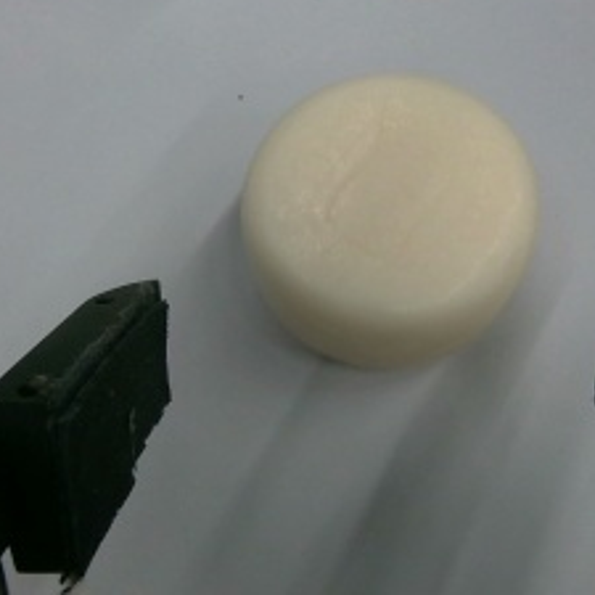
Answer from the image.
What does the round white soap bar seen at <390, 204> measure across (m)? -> 0.060 metres
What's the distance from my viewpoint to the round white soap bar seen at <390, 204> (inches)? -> 4.7 inches
